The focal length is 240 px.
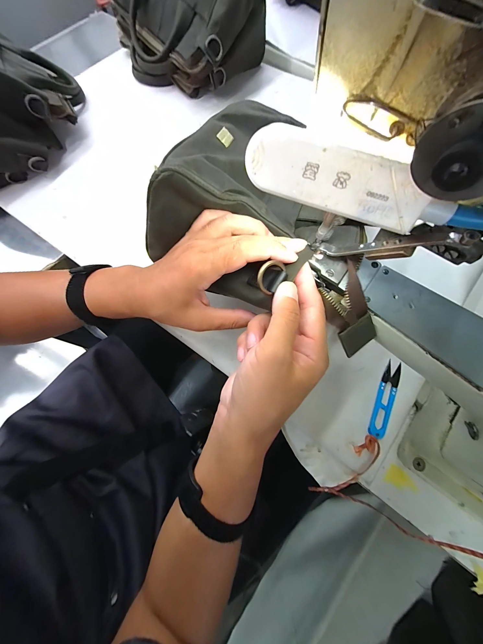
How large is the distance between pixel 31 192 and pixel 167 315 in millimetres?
401

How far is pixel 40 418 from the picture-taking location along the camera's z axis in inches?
16.19

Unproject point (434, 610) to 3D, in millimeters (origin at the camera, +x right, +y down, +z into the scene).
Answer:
(322, 480, 394)

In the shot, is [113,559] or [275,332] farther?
[113,559]

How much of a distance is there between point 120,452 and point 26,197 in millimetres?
459

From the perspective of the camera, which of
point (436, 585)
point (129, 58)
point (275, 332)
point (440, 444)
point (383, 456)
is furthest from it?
point (129, 58)

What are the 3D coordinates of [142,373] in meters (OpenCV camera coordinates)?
(-0.192, 0.099, 0.459)

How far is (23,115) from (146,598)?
66.6 cm

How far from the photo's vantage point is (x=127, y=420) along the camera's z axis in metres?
0.42

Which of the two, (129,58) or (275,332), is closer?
(275,332)

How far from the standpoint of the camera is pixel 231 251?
192 millimetres

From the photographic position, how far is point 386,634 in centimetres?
40.5

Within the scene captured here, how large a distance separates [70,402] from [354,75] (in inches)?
20.97

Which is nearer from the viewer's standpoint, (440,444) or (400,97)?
(400,97)

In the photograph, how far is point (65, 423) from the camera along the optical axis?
40.6cm

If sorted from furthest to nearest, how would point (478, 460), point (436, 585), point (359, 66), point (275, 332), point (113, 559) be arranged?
point (436, 585), point (113, 559), point (478, 460), point (275, 332), point (359, 66)

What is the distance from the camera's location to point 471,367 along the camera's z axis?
0.19 metres

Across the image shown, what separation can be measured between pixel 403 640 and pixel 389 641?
0.092 ft

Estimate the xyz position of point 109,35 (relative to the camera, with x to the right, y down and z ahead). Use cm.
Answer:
(-33.2, -71.8, 59.4)

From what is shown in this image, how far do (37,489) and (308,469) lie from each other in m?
0.36

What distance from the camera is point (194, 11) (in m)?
0.42

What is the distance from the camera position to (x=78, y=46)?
0.59 metres

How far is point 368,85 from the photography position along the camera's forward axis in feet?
0.28
